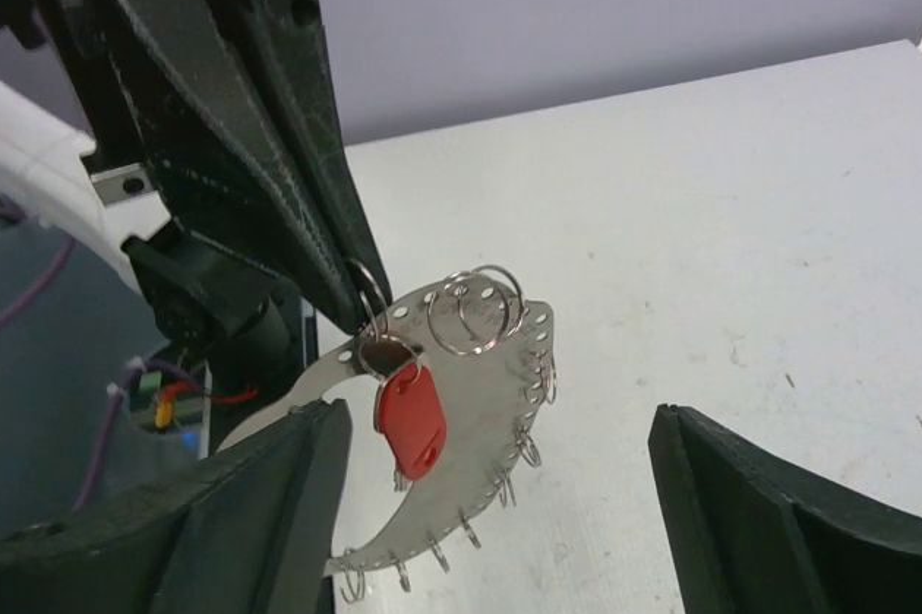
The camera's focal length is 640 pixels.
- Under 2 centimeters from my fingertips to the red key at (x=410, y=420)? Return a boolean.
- False
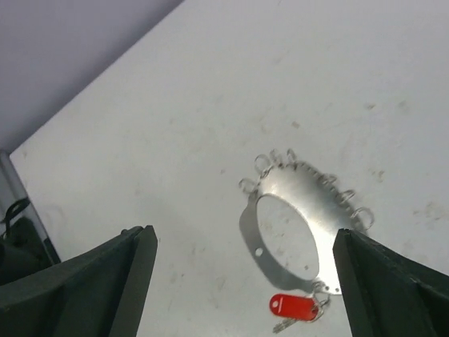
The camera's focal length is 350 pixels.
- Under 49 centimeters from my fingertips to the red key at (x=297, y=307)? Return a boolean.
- True
